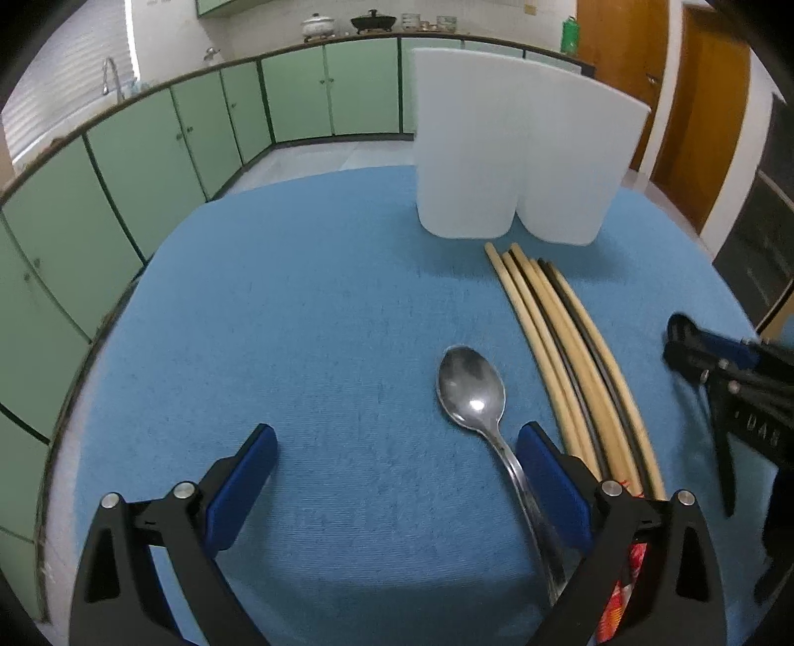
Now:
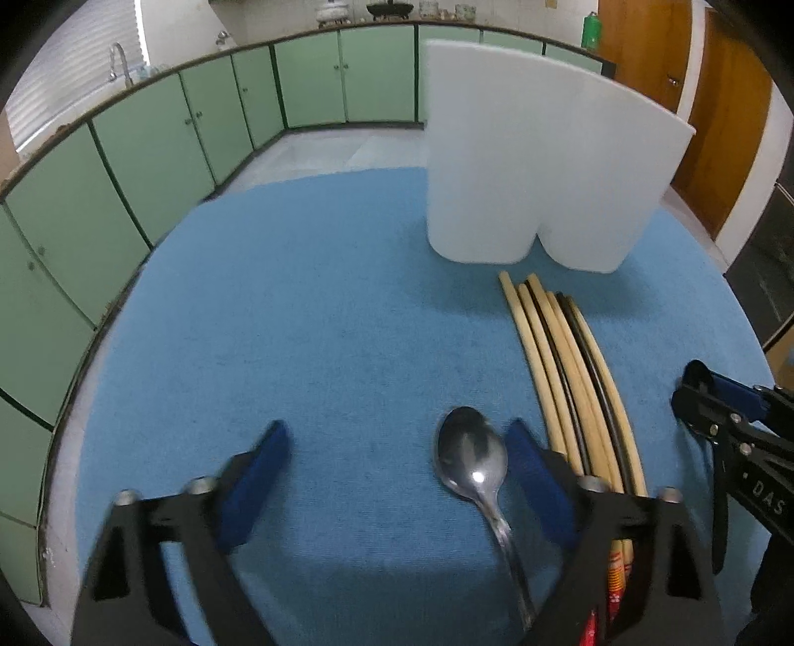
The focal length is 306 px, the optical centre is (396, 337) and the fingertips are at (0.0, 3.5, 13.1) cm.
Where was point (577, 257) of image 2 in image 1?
[554, 231]
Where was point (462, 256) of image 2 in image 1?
[450, 233]
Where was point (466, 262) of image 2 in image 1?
[454, 237]
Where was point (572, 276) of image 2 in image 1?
[551, 247]
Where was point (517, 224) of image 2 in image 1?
[498, 204]
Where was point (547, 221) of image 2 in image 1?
[525, 201]
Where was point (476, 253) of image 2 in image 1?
[462, 230]
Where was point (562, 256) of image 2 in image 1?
[541, 230]
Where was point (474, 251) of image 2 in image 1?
[461, 228]
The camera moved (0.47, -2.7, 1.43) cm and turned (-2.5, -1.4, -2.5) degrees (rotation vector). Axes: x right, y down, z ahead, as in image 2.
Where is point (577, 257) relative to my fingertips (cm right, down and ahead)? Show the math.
Same point in image 1: (554, 231)
Lens distortion: too large to triangulate
Depth by eye ≈ 15.8 cm
Right of the camera ≈ 11.1 cm
Down from the camera ≈ -4.9 cm
From the fingertips = (right, down, depth) − fingertips = (11.1, -4.9, 15.8) − (0.0, 3.5, 13.1) = (11.1, -8.4, 2.7) cm
Between the fingers? no
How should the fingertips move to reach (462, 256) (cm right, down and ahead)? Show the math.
Same point in image 1: (450, 233)
Lens distortion: too large to triangulate
Depth by eye ≈ 16.3 cm
Right of the camera ≈ 3.7 cm
Down from the camera ≈ -4.5 cm
From the fingertips = (right, down, depth) − fingertips = (3.7, -4.5, 16.3) − (0.0, 3.5, 13.1) = (3.7, -8.0, 3.2) cm
Between the fingers? no
